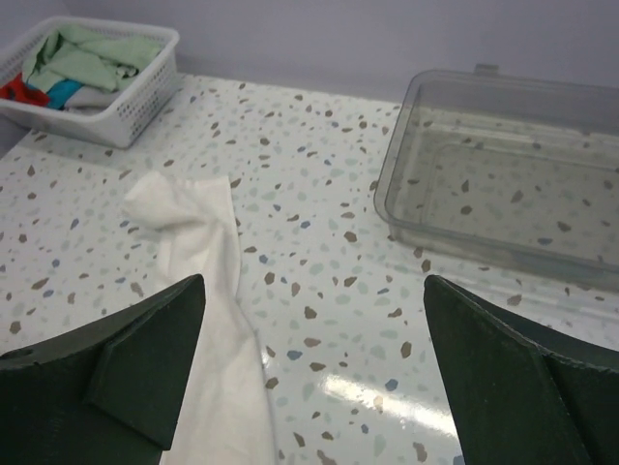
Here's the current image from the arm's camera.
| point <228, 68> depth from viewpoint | 80.1 centimeters |
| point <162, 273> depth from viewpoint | 55.0 centimeters |
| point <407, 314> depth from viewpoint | 48.3 centimeters |
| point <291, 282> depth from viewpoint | 52.3 centimeters |
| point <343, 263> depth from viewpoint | 53.0 centimeters |
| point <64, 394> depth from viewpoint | 6.7 centimeters |
